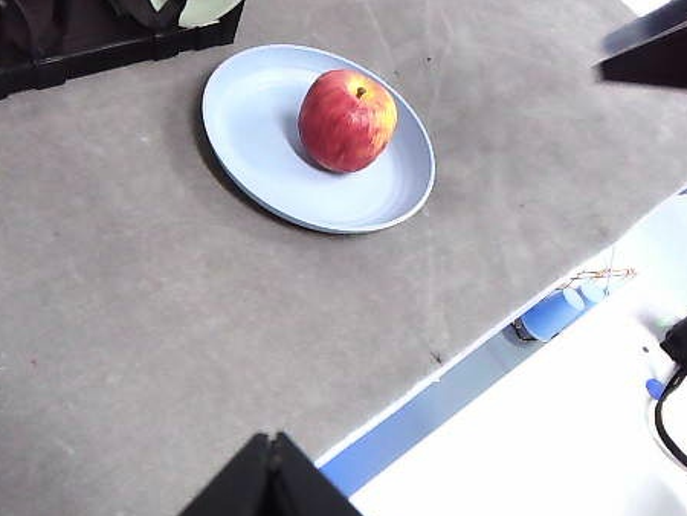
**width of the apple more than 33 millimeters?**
Yes

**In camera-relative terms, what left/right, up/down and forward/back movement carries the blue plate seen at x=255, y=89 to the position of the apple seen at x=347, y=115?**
70 millimeters right, 40 millimeters down and 63 millimeters back

